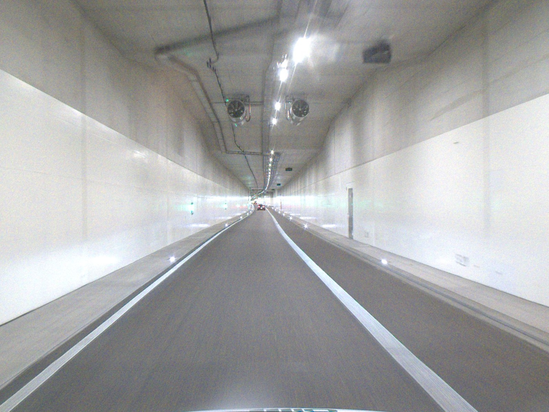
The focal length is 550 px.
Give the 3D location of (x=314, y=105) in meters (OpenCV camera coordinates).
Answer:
(1.92, -4.63, 26.87)

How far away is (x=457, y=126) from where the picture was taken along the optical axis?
11956 mm

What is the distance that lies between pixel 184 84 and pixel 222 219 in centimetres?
2685

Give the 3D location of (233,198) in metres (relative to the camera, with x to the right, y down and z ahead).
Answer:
(-4.69, -0.77, 62.46)

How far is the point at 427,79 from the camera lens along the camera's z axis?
1377cm

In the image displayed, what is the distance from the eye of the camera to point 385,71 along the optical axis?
18262mm

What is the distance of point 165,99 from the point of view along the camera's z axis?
20112 millimetres

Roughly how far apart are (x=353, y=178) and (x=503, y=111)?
15.0 metres

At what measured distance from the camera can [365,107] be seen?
21503 mm

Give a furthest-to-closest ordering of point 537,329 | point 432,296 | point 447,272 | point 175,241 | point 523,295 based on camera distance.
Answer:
1. point 175,241
2. point 447,272
3. point 432,296
4. point 523,295
5. point 537,329

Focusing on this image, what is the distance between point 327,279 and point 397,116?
7163 millimetres

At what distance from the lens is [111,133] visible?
12.0m

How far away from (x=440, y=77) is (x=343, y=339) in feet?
27.3

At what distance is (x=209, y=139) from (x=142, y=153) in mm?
19102

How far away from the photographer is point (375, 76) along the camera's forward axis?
1957cm

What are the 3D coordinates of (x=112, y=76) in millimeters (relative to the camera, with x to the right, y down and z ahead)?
(-3641, -2772, 12381)

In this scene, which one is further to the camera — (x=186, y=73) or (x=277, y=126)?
(x=277, y=126)

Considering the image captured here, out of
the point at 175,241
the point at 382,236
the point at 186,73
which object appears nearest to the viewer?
the point at 186,73

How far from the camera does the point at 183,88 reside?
21710 mm

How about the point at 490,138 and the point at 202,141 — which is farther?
the point at 202,141

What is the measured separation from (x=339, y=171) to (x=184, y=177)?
27.9 feet

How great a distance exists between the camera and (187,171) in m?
25.7

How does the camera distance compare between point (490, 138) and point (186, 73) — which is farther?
point (186, 73)
